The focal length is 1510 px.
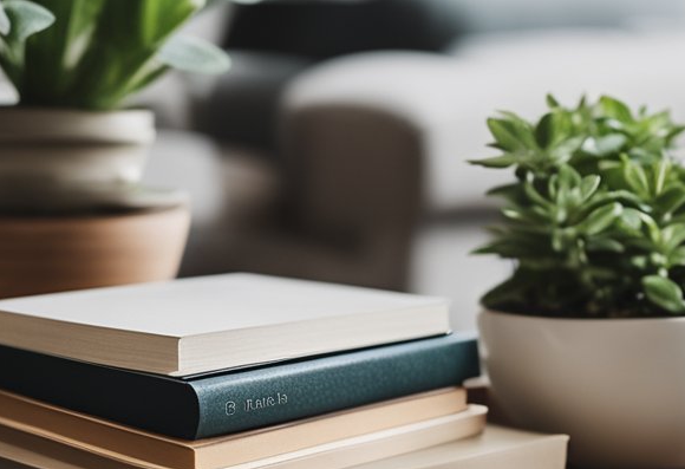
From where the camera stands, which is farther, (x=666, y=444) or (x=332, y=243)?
(x=332, y=243)

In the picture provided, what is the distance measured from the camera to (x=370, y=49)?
9.25 feet

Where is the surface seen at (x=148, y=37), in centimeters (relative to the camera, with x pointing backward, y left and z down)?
(-83, 11, -11)

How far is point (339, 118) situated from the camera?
7.62 ft

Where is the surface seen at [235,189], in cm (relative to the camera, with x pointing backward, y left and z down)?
(-235, 17, -7)

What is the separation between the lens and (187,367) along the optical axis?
543 mm

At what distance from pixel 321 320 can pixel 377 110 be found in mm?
1706

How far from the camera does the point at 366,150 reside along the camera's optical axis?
230cm

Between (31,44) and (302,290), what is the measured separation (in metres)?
0.26

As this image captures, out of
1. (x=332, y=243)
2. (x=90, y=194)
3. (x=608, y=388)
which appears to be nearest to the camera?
(x=608, y=388)

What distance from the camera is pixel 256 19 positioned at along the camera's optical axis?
288 centimetres

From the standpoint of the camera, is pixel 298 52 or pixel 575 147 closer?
pixel 575 147

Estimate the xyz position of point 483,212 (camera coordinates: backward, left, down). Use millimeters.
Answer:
(-2277, -213, -34)

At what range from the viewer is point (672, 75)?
2515mm

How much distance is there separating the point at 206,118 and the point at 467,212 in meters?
0.65

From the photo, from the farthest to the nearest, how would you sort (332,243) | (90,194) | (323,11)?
(323,11) > (332,243) > (90,194)

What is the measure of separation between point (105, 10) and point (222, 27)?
2.00 metres

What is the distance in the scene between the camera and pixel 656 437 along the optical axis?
0.67 meters

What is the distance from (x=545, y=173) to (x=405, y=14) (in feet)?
6.89

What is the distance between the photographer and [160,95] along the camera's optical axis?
2.37m

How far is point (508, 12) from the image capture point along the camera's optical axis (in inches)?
110

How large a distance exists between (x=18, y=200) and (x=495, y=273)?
4.49 feet
